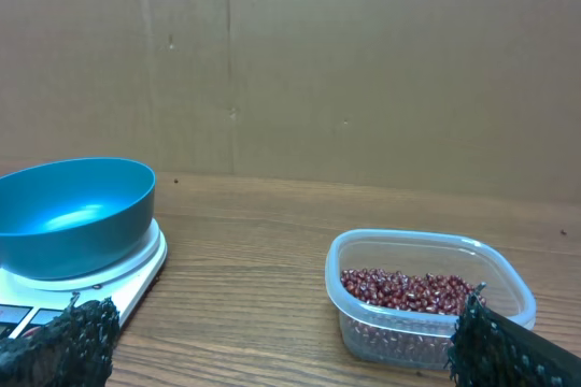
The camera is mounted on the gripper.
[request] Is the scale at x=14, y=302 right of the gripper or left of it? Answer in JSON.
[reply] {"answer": "left"}
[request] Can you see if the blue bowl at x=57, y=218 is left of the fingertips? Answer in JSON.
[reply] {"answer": true}
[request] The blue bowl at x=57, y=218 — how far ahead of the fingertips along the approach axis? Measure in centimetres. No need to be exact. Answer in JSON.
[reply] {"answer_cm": 27}
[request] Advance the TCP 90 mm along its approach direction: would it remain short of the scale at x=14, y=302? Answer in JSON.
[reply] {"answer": true}
